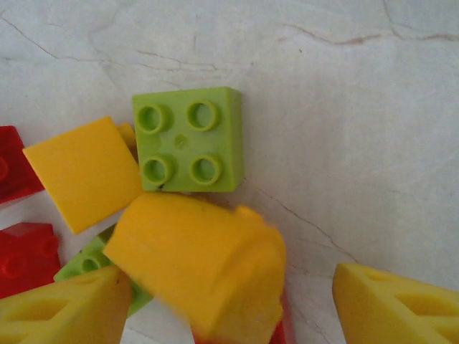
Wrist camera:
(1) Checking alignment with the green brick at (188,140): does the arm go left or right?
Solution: left
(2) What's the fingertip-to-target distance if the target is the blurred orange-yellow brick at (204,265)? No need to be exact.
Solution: 1 inch
